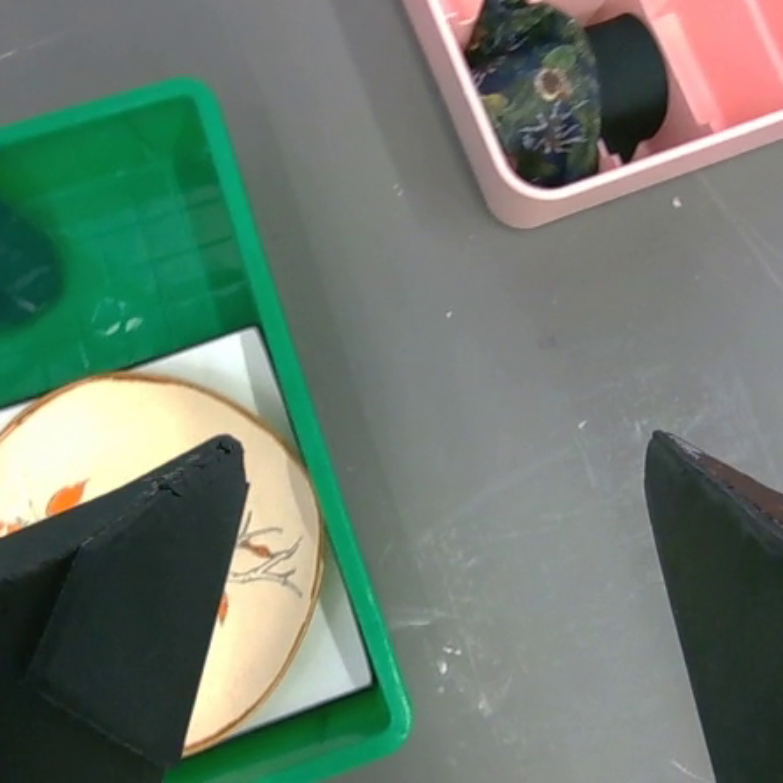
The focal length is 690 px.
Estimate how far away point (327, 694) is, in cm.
37.3
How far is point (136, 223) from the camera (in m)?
0.423
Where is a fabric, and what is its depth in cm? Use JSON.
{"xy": [531, 58], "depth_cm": 37.1}
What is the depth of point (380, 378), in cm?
42.4
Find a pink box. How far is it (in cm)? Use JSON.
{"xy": [754, 20], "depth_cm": 41.0}
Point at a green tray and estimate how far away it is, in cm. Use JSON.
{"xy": [130, 178], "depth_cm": 42.4}
